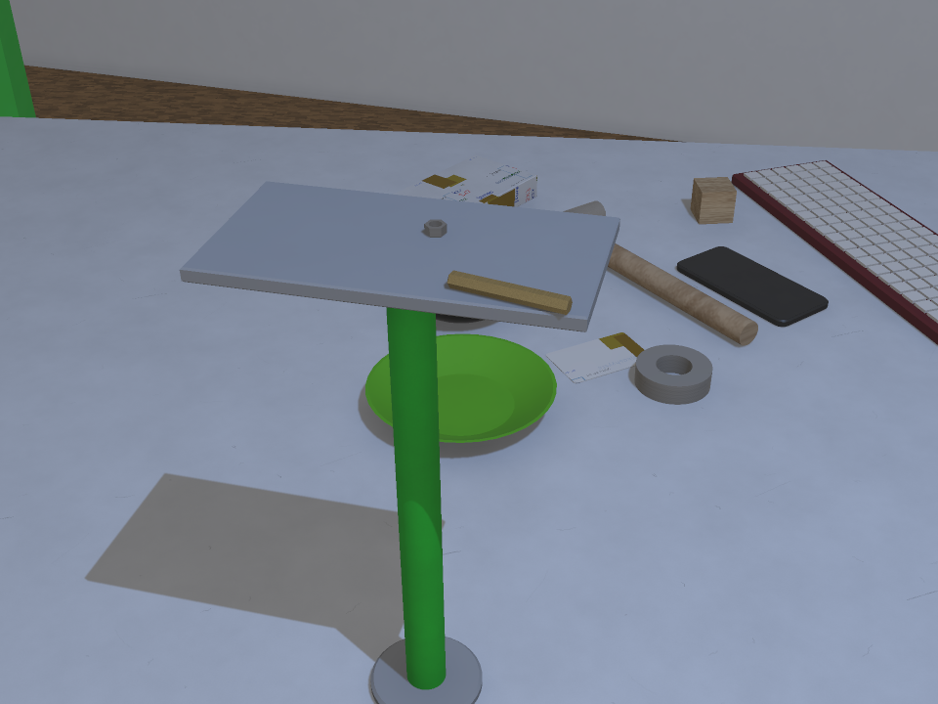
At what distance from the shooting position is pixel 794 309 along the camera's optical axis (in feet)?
3.566

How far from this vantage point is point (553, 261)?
1.727ft

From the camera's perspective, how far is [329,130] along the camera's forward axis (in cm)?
150.7

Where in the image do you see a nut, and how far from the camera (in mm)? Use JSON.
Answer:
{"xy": [435, 228], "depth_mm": 545}

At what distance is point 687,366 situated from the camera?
0.998m

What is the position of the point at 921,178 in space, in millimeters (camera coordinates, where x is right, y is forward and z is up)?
(550, 1361, 210)

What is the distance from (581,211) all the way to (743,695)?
648mm

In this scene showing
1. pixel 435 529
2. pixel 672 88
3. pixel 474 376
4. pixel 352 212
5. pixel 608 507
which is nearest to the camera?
pixel 352 212

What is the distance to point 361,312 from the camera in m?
1.105

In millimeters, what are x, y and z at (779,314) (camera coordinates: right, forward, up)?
(299, 1079, 36)

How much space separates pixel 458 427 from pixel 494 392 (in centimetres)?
6.0

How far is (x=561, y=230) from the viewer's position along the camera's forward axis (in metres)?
0.554

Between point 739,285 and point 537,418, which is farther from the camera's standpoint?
point 739,285

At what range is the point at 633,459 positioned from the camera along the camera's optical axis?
2.975 feet

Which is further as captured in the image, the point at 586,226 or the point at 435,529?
the point at 435,529

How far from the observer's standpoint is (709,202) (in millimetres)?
1248

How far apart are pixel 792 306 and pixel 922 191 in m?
0.358

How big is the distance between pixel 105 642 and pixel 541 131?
3.008 meters
